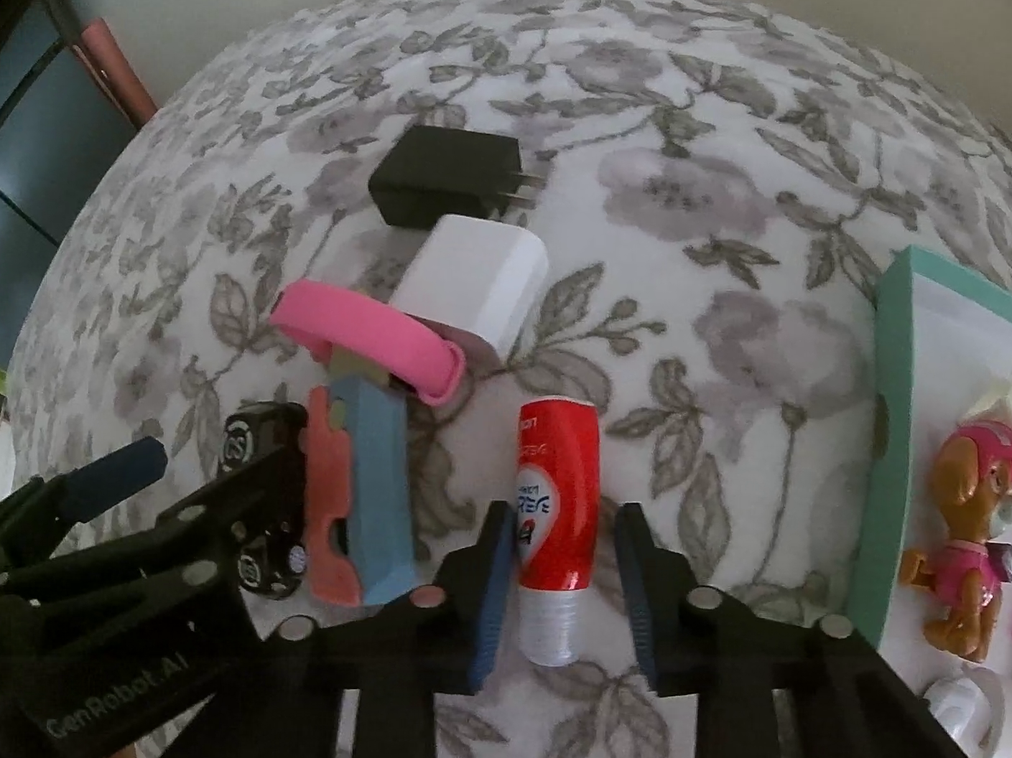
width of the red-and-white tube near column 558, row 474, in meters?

0.021 meters

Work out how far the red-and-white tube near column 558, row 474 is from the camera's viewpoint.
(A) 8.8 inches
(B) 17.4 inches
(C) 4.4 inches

C

